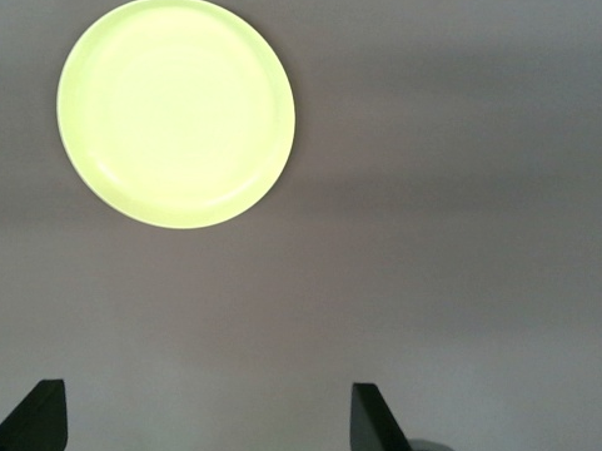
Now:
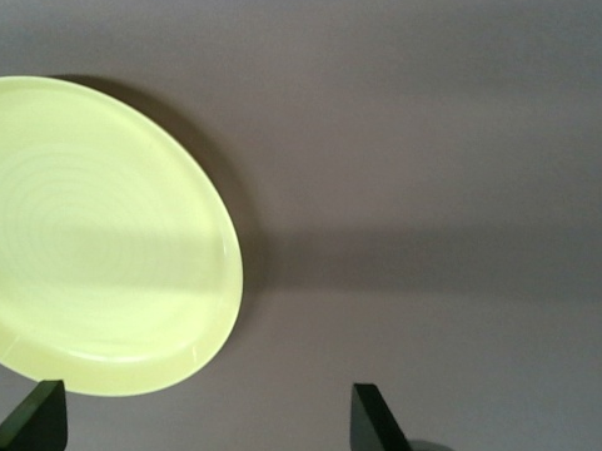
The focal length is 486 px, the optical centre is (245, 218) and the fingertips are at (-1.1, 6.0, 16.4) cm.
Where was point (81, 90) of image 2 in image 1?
[203, 6]
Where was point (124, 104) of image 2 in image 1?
[235, 14]
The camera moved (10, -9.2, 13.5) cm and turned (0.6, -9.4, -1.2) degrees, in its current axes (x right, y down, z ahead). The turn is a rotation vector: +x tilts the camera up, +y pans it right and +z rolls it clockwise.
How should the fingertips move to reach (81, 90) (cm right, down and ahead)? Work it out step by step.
Match in image 1: (203, 6)
Lens distortion: small
Corrected for the turn = (203, 6) rotated by (-0.6, 9.4, 1.2) degrees = (287, 12)
Shift in x = 287 − 81 = 206 px
Pixels from centre = 287 − 245 = 42 px
Depth = (focal length × move right − pixels from centre × move ahead) ÷ shift = (486 × 10 − 42 × 13.5) ÷ 206 = (4860 − 567) ÷ 206 = 4293 ÷ 206 = 20.8 cm
Right of the camera = (x − centre x) × depth ÷ focal length = (81 − 245) × 20.8 ÷ 486 = -7.0 cm
Down from the camera = (y − centre y) × depth ÷ focal length = (90 − 218) × 20.8 ÷ 486 = -5.5 cm
Offset = (right, down, depth) − fingertips = (-7.0, -5.5, 20.8) − (-1.1, 6.0, 16.4) = (-5.9, -11.5, 4.4) cm
Between the fingers? no
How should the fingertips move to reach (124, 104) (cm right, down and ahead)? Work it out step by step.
Match in image 1: (235, 14)
Lens distortion: small
Corrected for the turn = (235, 14) rotated by (-0.6, 9.4, 1.2) degrees = (319, 18)
Shift in x = 319 − 124 = 195 px
Pixels from centre = 319 − 245 = 74 px
Depth = (focal length × move right − pixels from centre × move ahead) ÷ shift = (486 × 10 − 74 × 13.5) ÷ 195 = (4860 − 999) ÷ 195 = 3861 ÷ 195 = 19.8 cm
Right of the camera = (x − centre x) × depth ÷ focal length = (124 − 245) × 19.8 ÷ 486 = -4.9 cm
Down from the camera = (y − centre y) × depth ÷ focal length = (104 − 218) × 19.8 ÷ 486 = -4.6 cm
Offset = (right, down, depth) − fingertips = (-4.9, -4.6, 19.8) − (-1.1, 6.0, 16.4) = (-3.8, -10.6, 3.4) cm
Between the fingers? no
